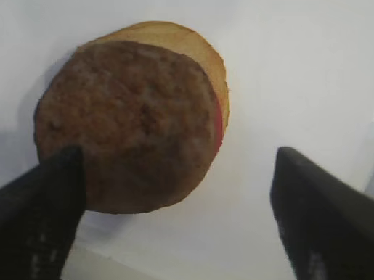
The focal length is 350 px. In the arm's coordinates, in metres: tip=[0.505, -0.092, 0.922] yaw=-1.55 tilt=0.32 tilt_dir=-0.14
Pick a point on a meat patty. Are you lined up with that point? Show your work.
Meat patty: at (129, 125)
Where the gripper would land: (174, 144)
Offset right in the image ≈ -0.022 m
Offset up in the image ≈ 0.009 m
Image right, in the arm's axes = (cos(yaw), sin(yaw)) = (cos(-1.55), sin(-1.55)) = (0.021, -1.000)
Image up, in the arm's axes = (-sin(yaw), cos(yaw)) = (1.000, 0.021)
Move = offset right × image right + offset up × image up = -0.022 × (0.021, -1.000) + 0.009 × (1.000, 0.021) = (0.009, 0.022) m
Goal = tip + move = (0.505, -0.092) + (0.009, 0.022) = (0.514, -0.070) m
Distance to move = √(0.009² + 0.022²) = 0.024 m
Lined up (within 0.02 m)? 0.024 ≥ 0.02, so no
